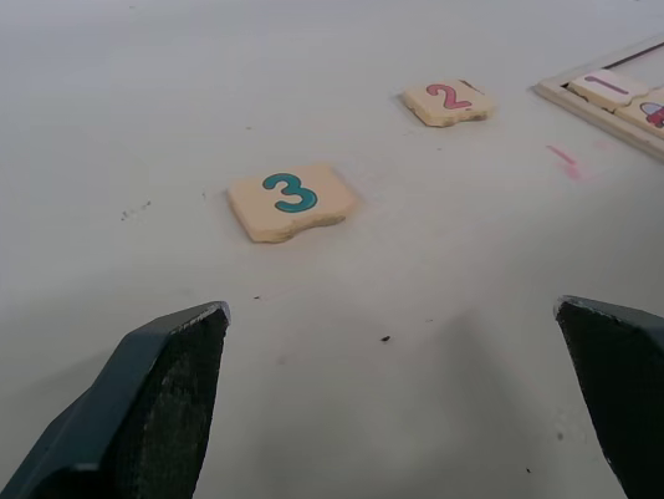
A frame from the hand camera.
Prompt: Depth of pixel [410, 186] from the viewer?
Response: 176 mm

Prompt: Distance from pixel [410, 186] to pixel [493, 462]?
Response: 98 mm

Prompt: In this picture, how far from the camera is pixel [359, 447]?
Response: 108 mm

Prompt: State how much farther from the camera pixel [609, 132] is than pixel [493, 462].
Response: 108 mm

